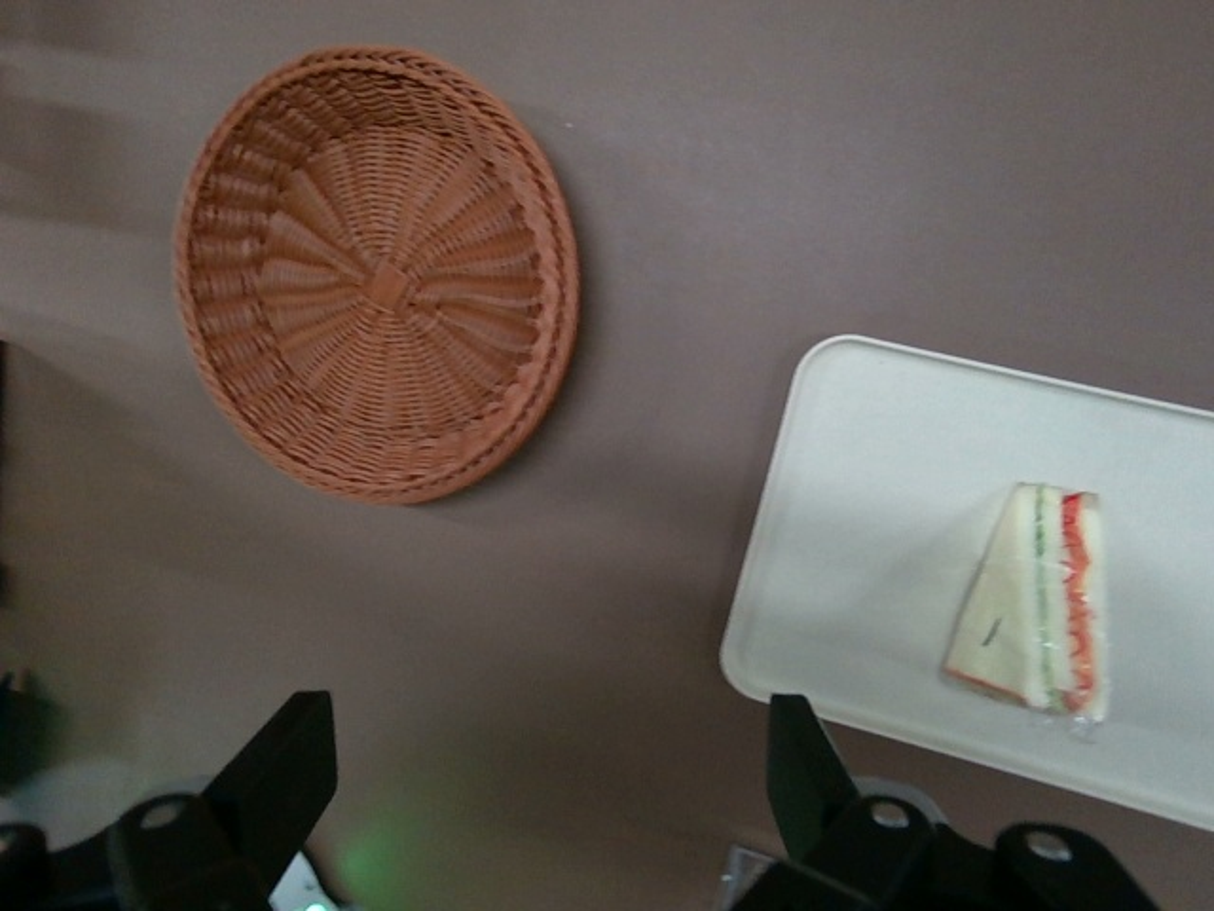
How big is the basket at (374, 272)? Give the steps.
Real size ≈ 28.8 cm
Edges: (378, 48), (378, 501)
Apparent size = 501 − 48 = 453 px
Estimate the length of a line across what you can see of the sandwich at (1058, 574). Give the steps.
Real size ≈ 15.2 cm
Edges: (1018, 704), (1085, 492)
Apparent size = √((1085 − 1018)² + (704 − 492)²) = 222 px
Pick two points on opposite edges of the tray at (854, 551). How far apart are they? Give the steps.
Real size ≈ 26.8 cm
Edges: (961, 758), (1062, 382)
Apparent size = √((1062 − 961)² + (758 − 382)²) = 389 px
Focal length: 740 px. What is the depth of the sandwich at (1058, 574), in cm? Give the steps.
Depth = focal length × real size / apparent size = 740 × 15.2 / 222 = 50.7 cm
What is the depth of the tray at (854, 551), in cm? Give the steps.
Depth = focal length × real size / apparent size = 740 × 26.8 / 389 = 51.0 cm
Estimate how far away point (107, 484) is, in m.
0.625
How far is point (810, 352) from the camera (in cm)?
47.9
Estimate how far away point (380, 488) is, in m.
0.509
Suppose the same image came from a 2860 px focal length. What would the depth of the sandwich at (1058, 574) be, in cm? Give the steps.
Depth = focal length × real size / apparent size = 2860 × 15.2 / 222 = 195.8 cm
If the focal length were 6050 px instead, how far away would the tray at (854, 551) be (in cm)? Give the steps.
Depth = focal length × real size / apparent size = 6050 × 26.8 / 389 = 416.8 cm
